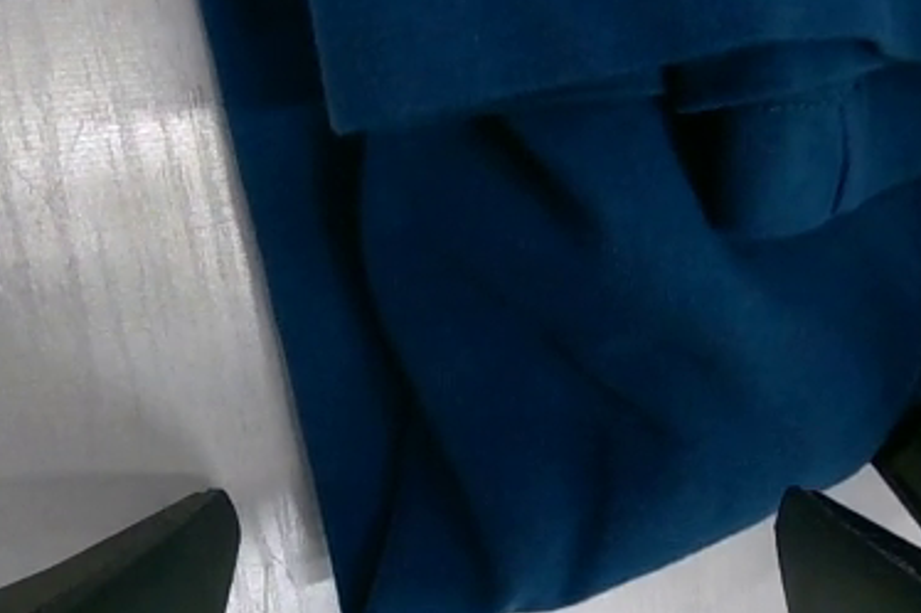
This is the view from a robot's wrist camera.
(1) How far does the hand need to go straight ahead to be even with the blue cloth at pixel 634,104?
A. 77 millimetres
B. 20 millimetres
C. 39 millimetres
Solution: C
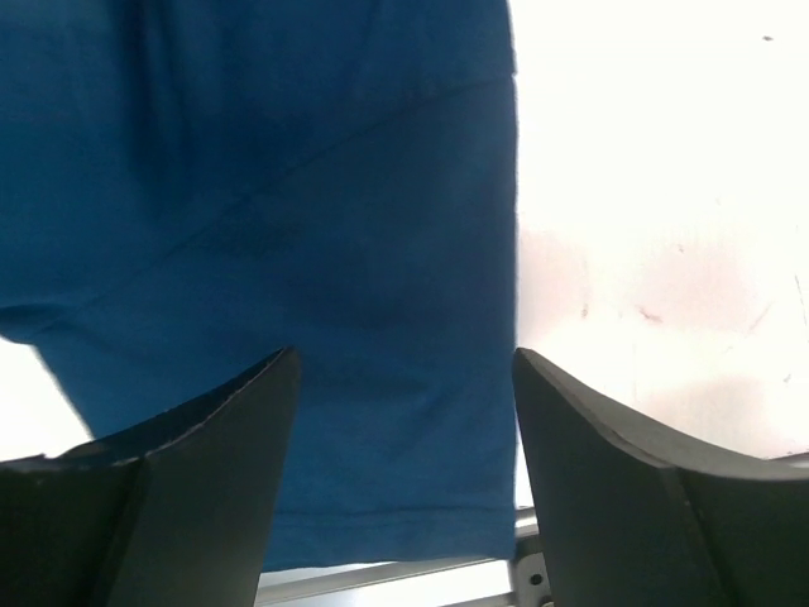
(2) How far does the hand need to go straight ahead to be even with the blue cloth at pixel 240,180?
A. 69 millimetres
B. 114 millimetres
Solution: A
